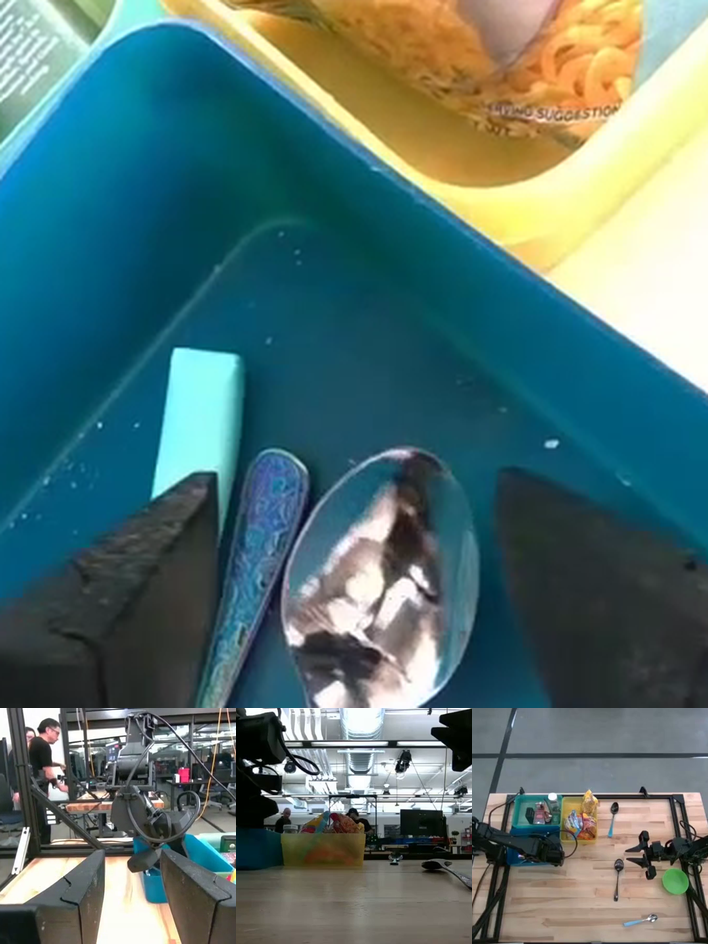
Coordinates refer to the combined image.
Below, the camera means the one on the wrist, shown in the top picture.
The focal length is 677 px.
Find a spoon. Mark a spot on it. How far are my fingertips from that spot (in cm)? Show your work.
Where the fingertips would meet: pixel (358, 497), depth: about 11.0 cm
Spoon: pixel (377, 581), depth: about 13.9 cm
Forward = object depth - fingertip depth = 13.9 - 11.0 = 2.9 cm
Right of the fingertips: about 0.7 cm
Down from the fingertips: about 2.3 cm
Total distance = sqrt(forward^2 + right^2 + down^2) = sqrt(2.9^2 + 0.7^2 + 2.3^2) = 3.8 cm
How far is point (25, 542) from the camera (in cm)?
19.2
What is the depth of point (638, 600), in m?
0.068
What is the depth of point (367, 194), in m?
0.118
